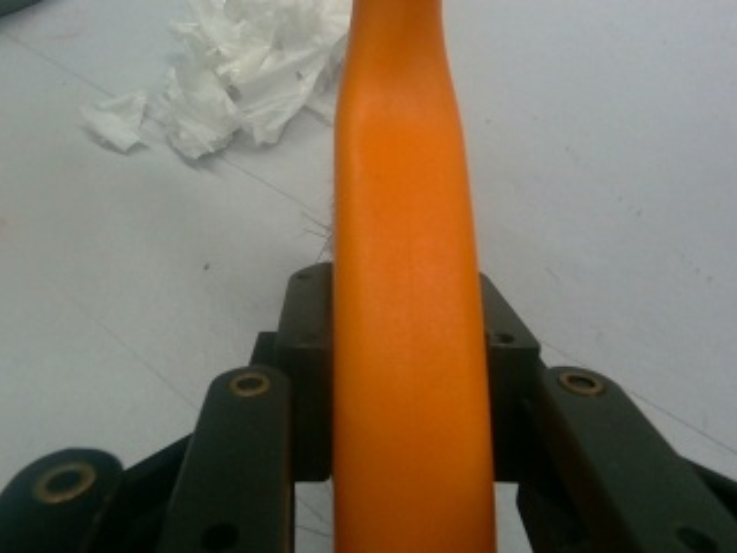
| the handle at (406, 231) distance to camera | 0.08 meters |
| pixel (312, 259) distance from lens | 0.21 meters |
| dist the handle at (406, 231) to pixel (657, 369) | 0.14 meters |
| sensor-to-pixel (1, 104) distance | 0.27 meters |
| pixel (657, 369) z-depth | 0.18 meters |
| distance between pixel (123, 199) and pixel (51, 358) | 0.08 meters |
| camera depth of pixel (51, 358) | 0.19 meters |
